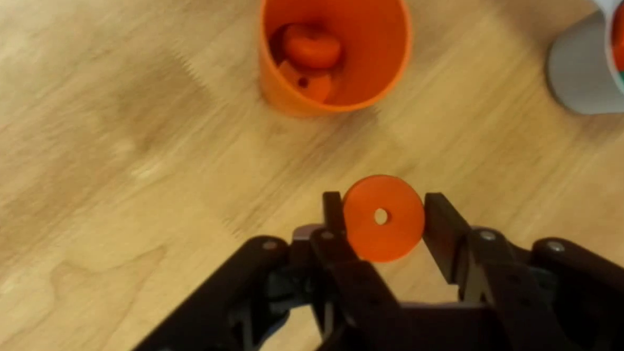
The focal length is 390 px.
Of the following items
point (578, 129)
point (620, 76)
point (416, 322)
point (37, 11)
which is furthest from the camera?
point (578, 129)

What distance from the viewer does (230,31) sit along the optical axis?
255 mm

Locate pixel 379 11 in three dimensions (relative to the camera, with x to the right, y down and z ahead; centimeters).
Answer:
(3.6, -8.8, 20.8)

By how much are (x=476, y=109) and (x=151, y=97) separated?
0.236m

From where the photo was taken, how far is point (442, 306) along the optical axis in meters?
0.097

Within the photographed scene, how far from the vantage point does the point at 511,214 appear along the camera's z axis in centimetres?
30.9

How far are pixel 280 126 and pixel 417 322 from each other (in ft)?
0.629

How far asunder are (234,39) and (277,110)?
0.054 metres

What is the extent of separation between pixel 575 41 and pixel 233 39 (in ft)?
0.821

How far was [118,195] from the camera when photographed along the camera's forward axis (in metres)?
0.236

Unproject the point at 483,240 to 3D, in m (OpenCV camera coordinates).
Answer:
(0.055, 0.021, 0.124)

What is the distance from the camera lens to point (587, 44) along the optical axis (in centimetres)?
27.6

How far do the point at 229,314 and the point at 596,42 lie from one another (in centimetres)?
30.7

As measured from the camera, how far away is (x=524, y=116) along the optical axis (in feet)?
1.029

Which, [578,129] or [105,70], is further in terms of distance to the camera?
[578,129]

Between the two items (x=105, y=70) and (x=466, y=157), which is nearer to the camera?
(x=105, y=70)

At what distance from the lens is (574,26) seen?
298 millimetres

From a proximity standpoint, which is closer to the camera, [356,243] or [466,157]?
[356,243]

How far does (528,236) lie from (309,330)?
192mm

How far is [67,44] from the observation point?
0.757 ft

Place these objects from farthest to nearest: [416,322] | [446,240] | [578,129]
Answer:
[578,129]
[446,240]
[416,322]

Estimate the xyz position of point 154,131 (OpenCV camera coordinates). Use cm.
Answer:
(-9.8, -2.7, 24.2)

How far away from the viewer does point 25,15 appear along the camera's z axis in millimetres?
225
